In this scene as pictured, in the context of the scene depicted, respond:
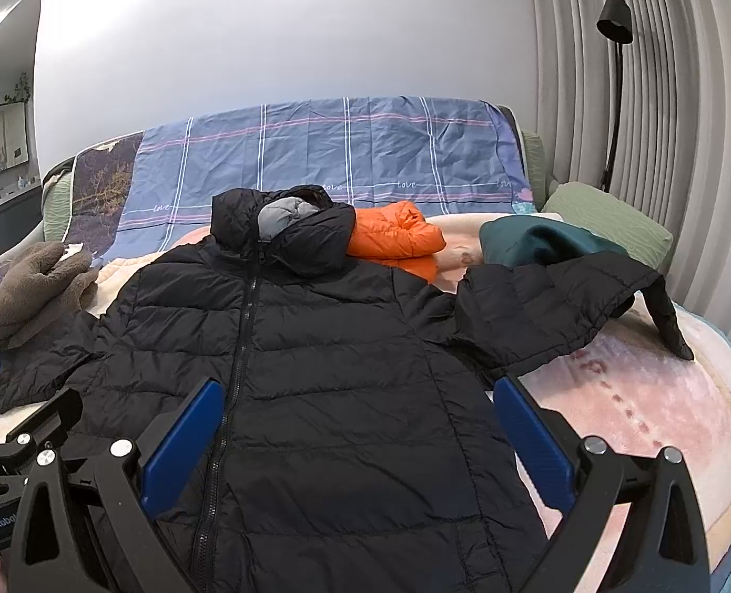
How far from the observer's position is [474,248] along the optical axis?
65.4 cm

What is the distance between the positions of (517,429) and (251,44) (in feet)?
4.608

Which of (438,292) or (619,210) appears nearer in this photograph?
(438,292)

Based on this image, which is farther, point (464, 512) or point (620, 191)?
point (620, 191)

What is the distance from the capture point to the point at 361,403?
245 mm

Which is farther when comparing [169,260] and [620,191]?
[620,191]

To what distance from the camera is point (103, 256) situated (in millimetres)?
784

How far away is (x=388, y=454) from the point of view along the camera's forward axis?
0.201 meters

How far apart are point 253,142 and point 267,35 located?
488mm

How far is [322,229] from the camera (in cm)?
41.6

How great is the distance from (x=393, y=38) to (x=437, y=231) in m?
1.046

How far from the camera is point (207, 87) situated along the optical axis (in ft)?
3.141

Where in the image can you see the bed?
[681, 416]

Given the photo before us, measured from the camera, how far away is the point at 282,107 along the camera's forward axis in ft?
3.242

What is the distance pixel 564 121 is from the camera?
102.8cm

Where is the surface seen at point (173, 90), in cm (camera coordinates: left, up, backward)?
(77.7, 82.9, -93.1)

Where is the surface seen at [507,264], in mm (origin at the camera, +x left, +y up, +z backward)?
(-189, 41, -396)

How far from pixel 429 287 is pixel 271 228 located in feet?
0.727
